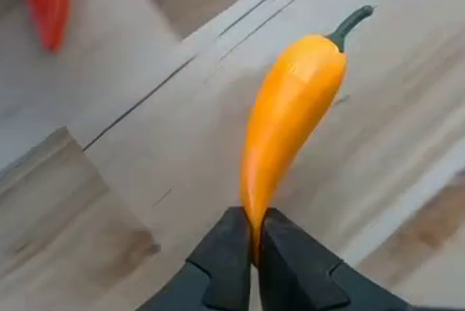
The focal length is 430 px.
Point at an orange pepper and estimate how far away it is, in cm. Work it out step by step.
Location: (301, 82)
Endpoints: (254, 108), (308, 133)
Span in pixels = sqrt((308 - 254)^2 + (133 - 108)^2) = 60 px
True span: about 1.5 cm
Distance from the camera = focal length * true span / span in pixels = 430 * 1.5 / 60 = 10.8 cm
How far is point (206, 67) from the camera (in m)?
0.12
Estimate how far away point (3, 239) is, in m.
0.11
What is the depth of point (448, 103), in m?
0.14
